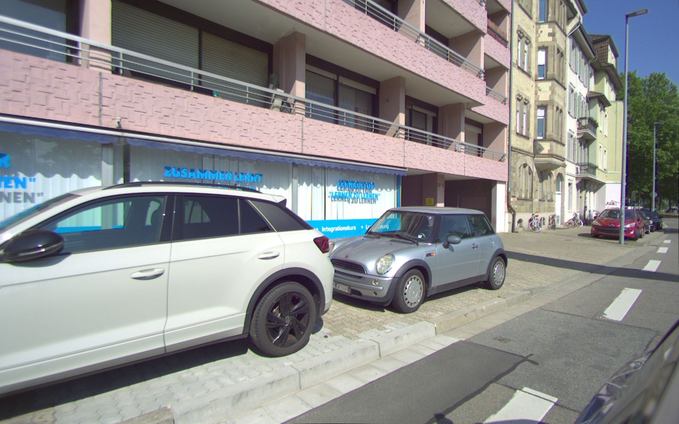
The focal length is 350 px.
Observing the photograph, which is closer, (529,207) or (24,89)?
(24,89)

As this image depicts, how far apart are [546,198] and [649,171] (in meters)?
46.1

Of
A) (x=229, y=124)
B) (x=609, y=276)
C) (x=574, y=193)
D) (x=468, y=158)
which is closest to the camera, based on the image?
(x=229, y=124)

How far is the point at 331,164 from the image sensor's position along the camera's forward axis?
9460mm

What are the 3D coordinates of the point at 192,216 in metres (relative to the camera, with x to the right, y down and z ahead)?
(-1.17, 0.07, 2.90)

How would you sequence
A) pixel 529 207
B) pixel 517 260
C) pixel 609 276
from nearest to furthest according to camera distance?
pixel 609 276 < pixel 517 260 < pixel 529 207

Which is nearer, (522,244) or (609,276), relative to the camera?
(609,276)

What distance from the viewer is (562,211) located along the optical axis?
2561 cm

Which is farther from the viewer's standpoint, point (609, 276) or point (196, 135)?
point (609, 276)

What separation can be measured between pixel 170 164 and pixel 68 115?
1866 millimetres

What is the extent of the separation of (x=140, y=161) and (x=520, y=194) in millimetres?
18602

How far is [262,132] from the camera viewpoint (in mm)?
8179

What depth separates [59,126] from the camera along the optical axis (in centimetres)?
554

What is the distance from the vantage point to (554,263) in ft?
31.2

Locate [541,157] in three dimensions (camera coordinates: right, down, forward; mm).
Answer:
(12178, -2865, 20643)

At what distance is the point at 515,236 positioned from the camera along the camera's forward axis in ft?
50.8

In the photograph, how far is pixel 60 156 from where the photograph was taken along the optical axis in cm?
597

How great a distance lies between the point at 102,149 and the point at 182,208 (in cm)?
973

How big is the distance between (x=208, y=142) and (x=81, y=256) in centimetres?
519

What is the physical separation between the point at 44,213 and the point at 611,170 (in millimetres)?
44122

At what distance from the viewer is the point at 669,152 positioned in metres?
48.7

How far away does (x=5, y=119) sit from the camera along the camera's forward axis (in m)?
5.13

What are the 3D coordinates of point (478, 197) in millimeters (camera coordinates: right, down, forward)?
(7691, -535, 18839)
